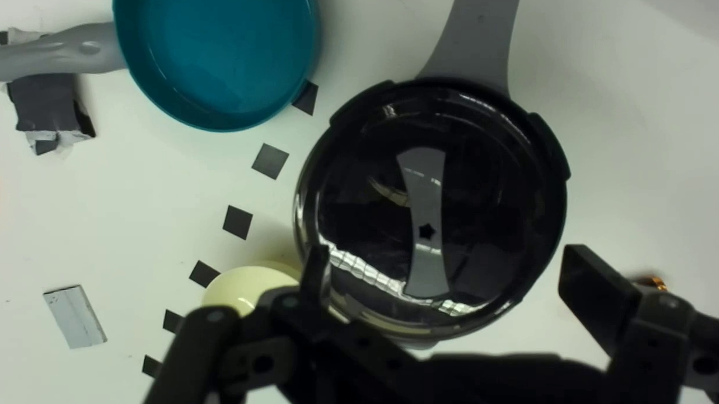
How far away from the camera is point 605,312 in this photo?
12.9 centimetres

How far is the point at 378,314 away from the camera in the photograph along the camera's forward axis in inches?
7.65

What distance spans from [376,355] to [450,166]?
0.325 ft

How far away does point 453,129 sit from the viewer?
0.540 ft

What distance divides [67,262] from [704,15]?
1.414 feet

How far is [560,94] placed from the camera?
23.7 centimetres

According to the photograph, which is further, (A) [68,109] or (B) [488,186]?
(A) [68,109]

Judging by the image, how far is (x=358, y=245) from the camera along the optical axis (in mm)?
184

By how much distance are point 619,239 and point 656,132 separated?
6.4cm

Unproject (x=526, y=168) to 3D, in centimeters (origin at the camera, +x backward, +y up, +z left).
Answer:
(-16.6, 1.3, -6.4)

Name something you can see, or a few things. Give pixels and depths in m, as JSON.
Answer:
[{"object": "lid", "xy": [370, 237], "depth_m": 0.182}, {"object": "black pot", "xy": [475, 40], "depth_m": 0.167}, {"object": "blue pan", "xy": [219, 56], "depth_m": 0.256}]

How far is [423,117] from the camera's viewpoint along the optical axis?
0.164 meters

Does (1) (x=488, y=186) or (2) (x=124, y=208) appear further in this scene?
(2) (x=124, y=208)

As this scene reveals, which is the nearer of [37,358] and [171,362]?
[171,362]

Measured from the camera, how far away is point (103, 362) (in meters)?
0.349

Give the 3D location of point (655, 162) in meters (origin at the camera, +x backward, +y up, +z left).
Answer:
(-0.241, 0.022, -0.166)

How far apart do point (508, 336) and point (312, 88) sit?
0.678 feet

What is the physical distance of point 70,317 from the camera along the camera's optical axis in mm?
338
